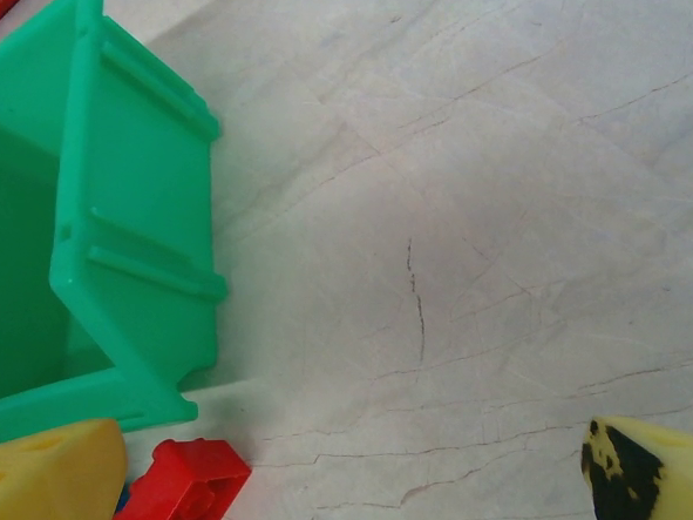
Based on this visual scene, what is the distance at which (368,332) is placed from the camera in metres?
0.172

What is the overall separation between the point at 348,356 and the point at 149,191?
0.103m

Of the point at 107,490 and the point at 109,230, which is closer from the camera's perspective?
the point at 107,490

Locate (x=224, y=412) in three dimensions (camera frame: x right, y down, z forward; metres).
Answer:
(-0.051, 0.064, 0.191)

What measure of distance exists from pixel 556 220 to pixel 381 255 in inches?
2.48

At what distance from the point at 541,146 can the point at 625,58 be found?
0.040m

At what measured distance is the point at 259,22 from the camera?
0.258m

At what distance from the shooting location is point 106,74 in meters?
0.180

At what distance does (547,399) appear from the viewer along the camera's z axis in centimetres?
13.8

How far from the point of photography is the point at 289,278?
0.643 ft

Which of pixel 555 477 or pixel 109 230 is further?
pixel 109 230

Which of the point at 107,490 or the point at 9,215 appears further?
the point at 9,215

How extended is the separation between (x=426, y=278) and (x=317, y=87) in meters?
0.113

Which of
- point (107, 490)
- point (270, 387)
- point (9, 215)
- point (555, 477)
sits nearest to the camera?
point (107, 490)

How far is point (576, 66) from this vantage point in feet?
0.545

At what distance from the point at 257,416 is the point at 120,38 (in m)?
0.164

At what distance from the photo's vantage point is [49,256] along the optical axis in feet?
0.820

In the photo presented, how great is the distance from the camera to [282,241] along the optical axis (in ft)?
0.668

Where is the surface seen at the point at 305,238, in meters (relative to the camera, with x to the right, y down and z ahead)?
(-0.018, -0.009, 0.198)

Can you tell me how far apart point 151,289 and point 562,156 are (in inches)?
6.00

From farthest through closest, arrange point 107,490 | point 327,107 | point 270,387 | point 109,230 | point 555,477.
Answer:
point 327,107 > point 270,387 > point 109,230 > point 555,477 > point 107,490

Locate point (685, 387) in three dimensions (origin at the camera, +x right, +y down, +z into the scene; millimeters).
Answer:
(92, 35, 124)

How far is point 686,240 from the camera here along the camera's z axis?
0.441 ft
